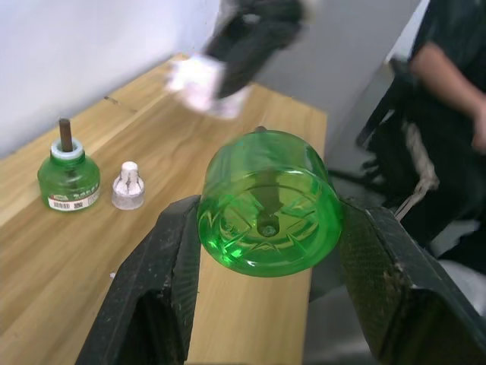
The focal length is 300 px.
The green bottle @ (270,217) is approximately 1.6 inches in width.
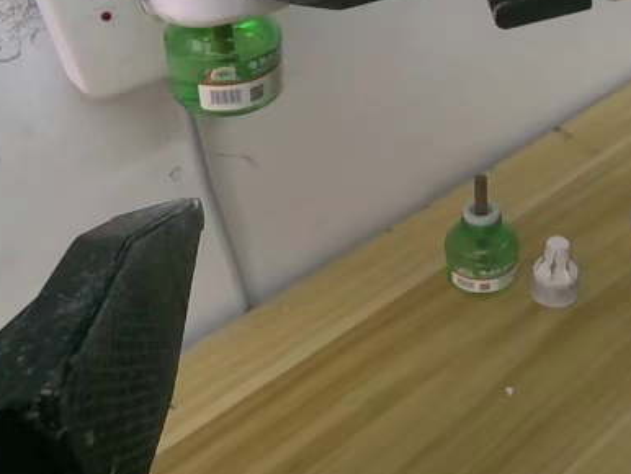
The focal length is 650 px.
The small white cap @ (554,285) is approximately 1.0 inches in width.
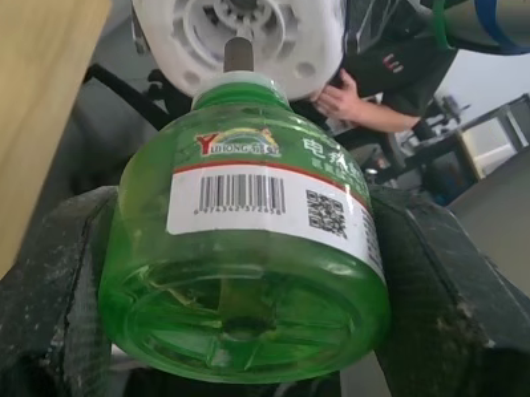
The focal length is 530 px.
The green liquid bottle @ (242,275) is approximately 1.5 inches in width.
